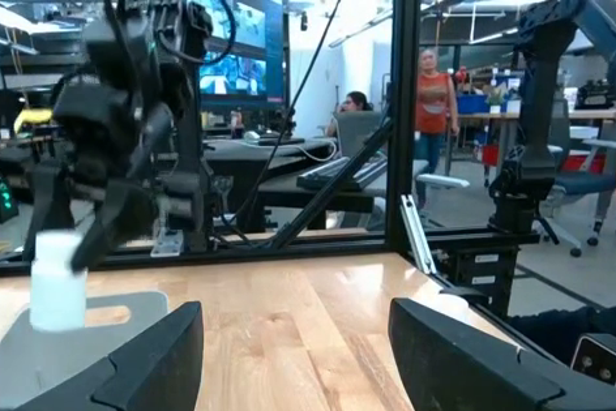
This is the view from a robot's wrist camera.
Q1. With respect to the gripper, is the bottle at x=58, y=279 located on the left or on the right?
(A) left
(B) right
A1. A

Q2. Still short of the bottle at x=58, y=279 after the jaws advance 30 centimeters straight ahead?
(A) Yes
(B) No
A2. B

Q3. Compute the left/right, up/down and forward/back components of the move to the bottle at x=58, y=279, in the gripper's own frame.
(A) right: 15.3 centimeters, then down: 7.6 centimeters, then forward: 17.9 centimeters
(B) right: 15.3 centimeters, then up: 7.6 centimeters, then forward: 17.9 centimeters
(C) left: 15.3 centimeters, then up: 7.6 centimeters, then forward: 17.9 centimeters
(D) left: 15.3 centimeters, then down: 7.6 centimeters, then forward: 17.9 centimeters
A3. D

